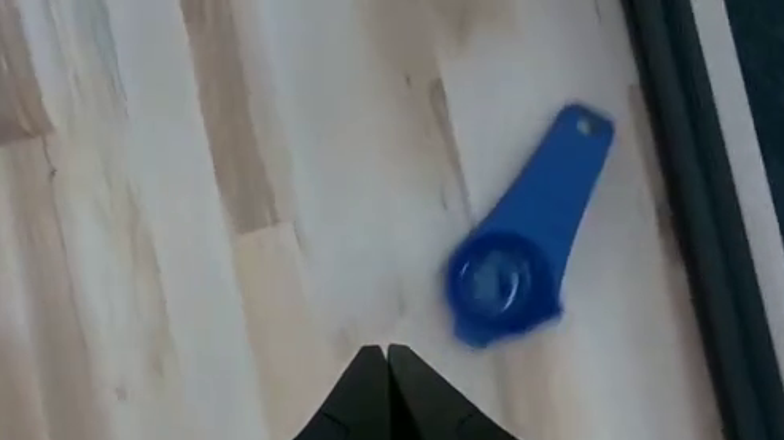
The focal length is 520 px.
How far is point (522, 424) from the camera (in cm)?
26.4
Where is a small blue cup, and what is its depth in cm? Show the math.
Position in the image: (523, 231)
Opposite edges: (485, 344), (555, 117)
Span in pixels = sqrt((555 - 485)^2 + (344 - 117)^2) = 238 px
Actual span ≈ 12.3 cm
Distance = focal length * actual span / span in pixels = 520 * 12.3 / 238 = 26.9 cm
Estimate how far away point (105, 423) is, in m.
0.295
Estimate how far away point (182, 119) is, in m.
0.293
